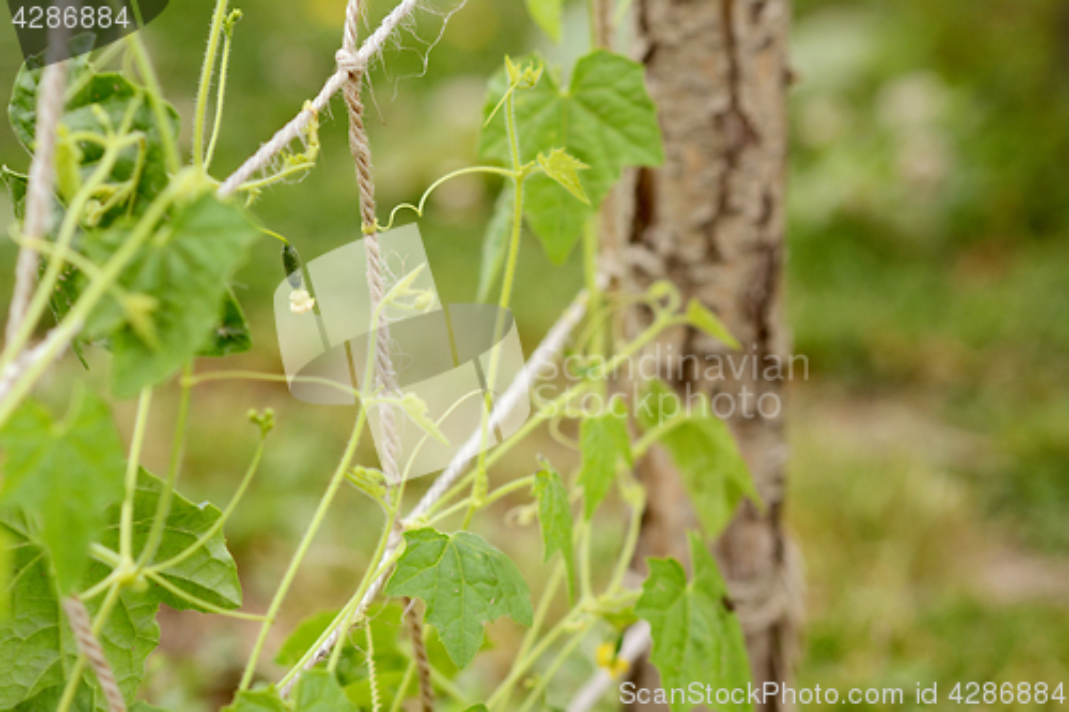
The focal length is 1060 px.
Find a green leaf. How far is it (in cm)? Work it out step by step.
Location: (582, 133)
Edges: (531, 227), (623, 58)
Span in pixels = √((623 - 531)² + (227 - 58)²) = 192 px
Physical span ≈ 6.6 cm
Depth = focal length × physical span / span in pixels = 1060 × 6.6 / 192 = 36.4 cm
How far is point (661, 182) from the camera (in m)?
0.442
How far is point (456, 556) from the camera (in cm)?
28.6
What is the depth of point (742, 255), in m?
0.450
